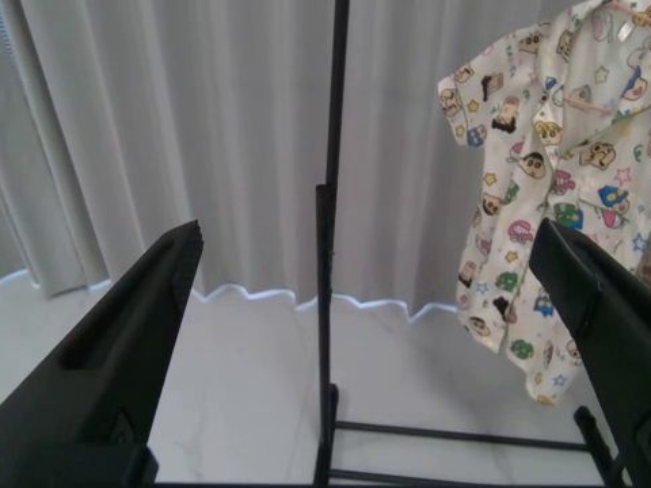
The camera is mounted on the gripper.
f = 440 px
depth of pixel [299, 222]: 147 centimeters
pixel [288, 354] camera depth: 139 centimeters
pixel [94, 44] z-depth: 119 centimeters
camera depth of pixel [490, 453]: 111 centimeters
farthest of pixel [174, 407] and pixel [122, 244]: Pixel [122, 244]
